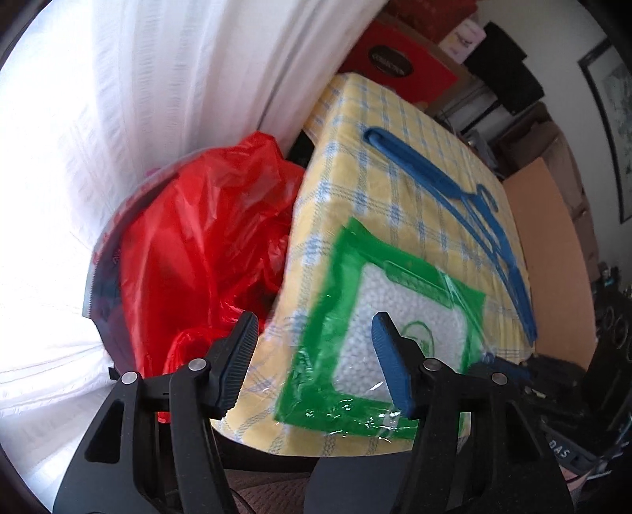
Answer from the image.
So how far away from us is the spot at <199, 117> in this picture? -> 10.6 in.
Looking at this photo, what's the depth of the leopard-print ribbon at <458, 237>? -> No leopard-print ribbon in this image.
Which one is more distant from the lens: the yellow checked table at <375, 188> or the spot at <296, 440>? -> The yellow checked table at <375, 188>.
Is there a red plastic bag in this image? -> Yes.
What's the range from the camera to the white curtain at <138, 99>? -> 6.0 in.
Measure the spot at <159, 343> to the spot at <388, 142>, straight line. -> 11.3 in.
